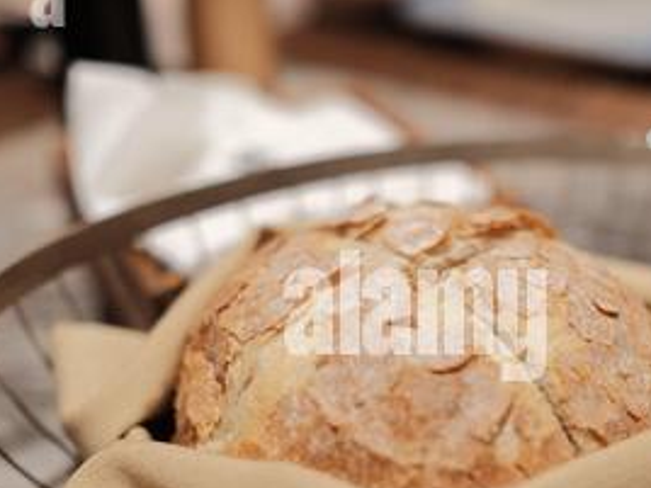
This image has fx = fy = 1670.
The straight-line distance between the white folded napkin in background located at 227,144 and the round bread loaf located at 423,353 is 0.314 metres.
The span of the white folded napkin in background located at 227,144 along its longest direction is 0.182 metres.
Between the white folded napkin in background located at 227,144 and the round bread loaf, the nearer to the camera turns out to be the round bread loaf.
